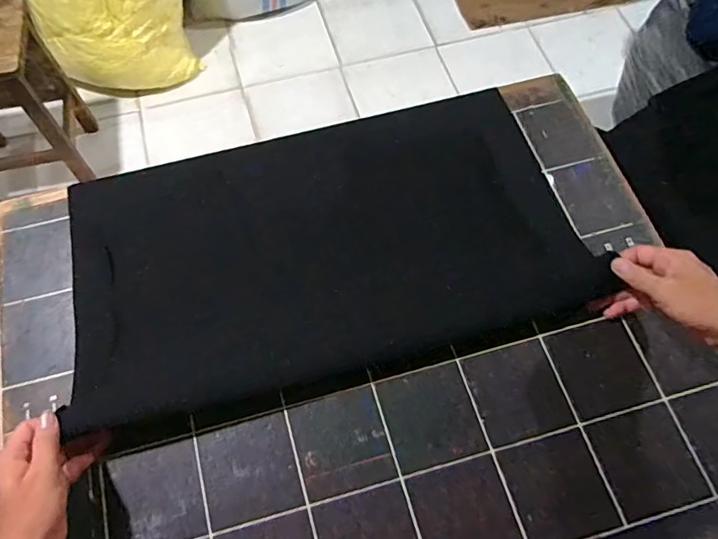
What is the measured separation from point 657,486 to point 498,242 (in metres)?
0.303

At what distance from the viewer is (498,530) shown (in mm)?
504

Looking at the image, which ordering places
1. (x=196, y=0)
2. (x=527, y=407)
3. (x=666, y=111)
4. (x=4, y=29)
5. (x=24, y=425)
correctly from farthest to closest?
(x=196, y=0), (x=4, y=29), (x=666, y=111), (x=527, y=407), (x=24, y=425)

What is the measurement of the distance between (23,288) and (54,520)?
283 millimetres

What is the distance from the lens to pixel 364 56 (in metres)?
2.011

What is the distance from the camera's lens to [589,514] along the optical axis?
1.696ft

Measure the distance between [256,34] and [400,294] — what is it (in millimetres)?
1819

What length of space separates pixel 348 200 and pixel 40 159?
4.620 ft

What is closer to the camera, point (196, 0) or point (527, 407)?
point (527, 407)

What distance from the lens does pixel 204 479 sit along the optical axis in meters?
0.500

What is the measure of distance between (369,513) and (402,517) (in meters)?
0.033

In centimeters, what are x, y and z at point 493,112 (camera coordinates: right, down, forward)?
(18.1, -21.3, 68.6)

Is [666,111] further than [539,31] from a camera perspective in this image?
No

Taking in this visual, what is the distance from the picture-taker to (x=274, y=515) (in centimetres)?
49.2

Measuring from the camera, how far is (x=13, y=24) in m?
1.239

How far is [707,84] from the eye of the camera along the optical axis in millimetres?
903

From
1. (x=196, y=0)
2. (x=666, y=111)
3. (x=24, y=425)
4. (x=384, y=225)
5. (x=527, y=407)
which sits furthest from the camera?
(x=196, y=0)

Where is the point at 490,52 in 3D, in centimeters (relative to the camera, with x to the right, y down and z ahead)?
(55.1, -91.9, 214.2)

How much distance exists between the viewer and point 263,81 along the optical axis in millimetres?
1973

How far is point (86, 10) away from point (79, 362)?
1501mm

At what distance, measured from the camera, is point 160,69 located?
179.6cm

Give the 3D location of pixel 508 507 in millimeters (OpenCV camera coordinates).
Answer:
(150, 240, 514)

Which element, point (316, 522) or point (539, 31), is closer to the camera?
point (316, 522)
